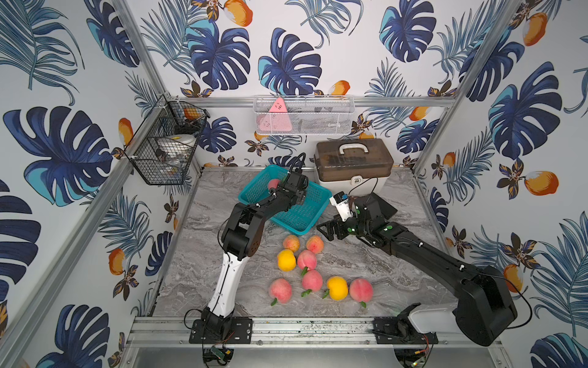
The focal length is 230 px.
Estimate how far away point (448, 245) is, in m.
1.01
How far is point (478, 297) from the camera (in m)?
0.41
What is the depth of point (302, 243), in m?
0.96
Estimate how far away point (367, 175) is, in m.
1.02
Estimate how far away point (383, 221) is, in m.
0.66
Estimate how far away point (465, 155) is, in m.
0.91
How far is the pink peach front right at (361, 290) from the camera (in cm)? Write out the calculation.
Actual size ≈ 8.6 cm
Edge pixels: (348, 290), (374, 290)
Apparent size = 374 − 348 = 26 px
Distance from the camera = focal length × actual size / apparent size = 230 × 8.6 / 26 = 76.1 cm
